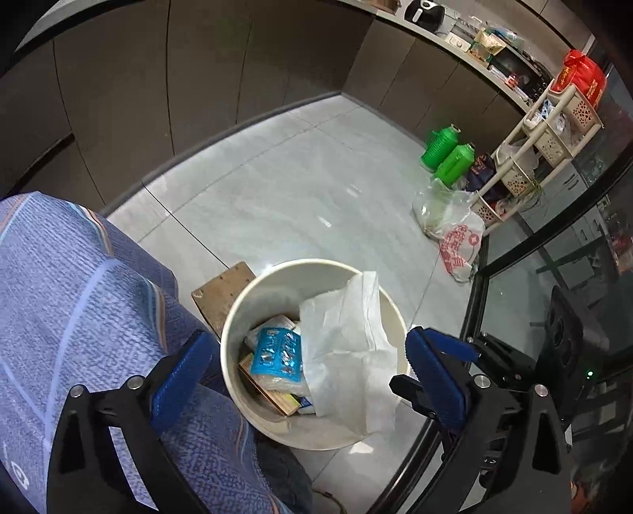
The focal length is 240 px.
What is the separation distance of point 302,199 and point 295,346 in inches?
27.35

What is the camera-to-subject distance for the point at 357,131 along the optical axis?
4.134 feet

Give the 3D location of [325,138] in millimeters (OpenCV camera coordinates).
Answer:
(80, -666, 1142)

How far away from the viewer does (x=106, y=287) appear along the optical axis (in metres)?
0.099

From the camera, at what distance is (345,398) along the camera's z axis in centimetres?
22.5

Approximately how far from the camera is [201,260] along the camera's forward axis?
0.698 meters

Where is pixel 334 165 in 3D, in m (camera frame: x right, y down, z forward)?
(0.109, -0.462, 1.053)

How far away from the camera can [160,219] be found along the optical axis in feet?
2.334

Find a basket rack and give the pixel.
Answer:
(545, 131)

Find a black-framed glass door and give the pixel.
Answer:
(514, 253)

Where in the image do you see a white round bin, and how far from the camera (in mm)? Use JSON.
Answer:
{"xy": [285, 288], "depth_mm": 278}

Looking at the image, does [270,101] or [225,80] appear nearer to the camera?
[225,80]

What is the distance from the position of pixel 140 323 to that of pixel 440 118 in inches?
68.26

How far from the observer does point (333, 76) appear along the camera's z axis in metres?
1.211

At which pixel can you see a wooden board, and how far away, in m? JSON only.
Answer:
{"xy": [222, 292], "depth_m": 0.460}

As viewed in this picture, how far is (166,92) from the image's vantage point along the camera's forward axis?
1.706ft

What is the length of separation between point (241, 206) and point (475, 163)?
1.208m

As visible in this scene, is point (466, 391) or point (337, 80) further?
point (337, 80)

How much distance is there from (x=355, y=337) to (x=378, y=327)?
2.3cm

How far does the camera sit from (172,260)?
669 millimetres

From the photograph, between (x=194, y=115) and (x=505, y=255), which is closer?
(x=194, y=115)

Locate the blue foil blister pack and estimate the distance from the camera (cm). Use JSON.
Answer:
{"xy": [276, 351], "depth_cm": 30.9}

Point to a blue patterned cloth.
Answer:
(79,297)
